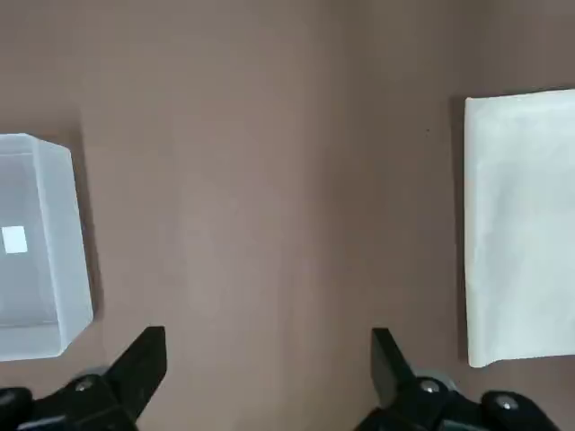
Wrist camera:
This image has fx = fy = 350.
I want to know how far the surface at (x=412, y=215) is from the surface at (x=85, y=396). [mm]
Close to 584 mm.
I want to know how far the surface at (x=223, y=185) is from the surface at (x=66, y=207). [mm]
Close to 247 mm.
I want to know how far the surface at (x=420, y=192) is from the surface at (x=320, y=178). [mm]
Close to 177 mm.
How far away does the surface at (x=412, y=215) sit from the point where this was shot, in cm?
The surface at (x=412, y=215) sits about 60.6 cm away.
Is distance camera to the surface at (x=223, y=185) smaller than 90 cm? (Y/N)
Y.
